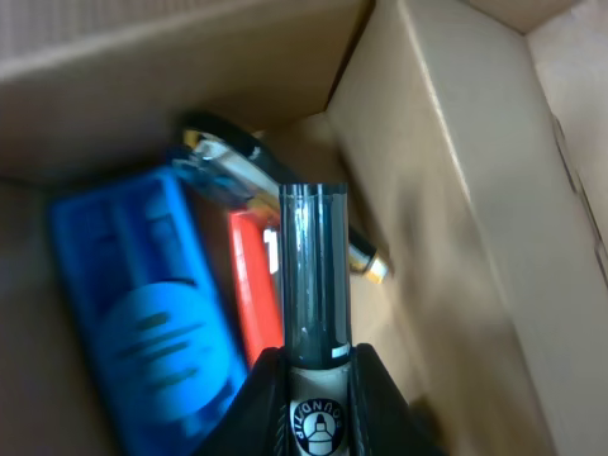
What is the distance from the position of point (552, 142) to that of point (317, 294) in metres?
0.162

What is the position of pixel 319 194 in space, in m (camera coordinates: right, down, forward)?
(0.003, -0.007, 0.081)

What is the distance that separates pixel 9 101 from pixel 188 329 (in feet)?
0.318

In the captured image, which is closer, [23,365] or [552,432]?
[552,432]

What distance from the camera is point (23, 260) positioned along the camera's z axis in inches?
5.92

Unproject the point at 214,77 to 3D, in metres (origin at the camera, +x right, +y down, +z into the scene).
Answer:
(-0.028, -0.047, 0.128)

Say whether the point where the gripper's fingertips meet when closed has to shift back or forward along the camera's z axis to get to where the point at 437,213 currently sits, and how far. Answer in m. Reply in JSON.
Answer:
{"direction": "forward", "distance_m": 0.023}

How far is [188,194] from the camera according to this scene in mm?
182

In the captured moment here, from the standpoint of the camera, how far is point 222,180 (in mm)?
149

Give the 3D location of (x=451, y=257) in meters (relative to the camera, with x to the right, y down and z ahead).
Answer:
(0.043, 0.009, 0.119)

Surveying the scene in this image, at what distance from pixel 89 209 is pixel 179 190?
0.121ft

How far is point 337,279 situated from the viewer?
82 mm

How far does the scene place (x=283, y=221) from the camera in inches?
3.31

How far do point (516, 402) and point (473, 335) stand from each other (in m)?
0.021

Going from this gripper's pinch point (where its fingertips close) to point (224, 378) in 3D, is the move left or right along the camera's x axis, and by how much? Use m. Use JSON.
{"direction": "left", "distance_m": 0.036}

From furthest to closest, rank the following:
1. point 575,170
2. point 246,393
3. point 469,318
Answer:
point 575,170
point 469,318
point 246,393

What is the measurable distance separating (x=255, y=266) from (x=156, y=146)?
0.207ft

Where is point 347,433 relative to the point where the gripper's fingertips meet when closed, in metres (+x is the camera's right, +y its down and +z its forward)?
(0.002, -0.005, -0.036)

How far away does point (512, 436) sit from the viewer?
12.2 centimetres

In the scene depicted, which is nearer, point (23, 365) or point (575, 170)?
point (23, 365)

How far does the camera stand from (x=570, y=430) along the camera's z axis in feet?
0.362

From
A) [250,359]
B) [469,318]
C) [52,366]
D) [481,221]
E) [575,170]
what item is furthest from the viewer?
[575,170]

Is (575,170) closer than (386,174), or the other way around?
(386,174)

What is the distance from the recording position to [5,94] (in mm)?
104

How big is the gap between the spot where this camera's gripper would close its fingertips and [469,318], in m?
0.053

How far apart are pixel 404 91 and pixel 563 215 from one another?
9.7 cm

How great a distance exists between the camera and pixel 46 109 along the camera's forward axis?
0.116 metres
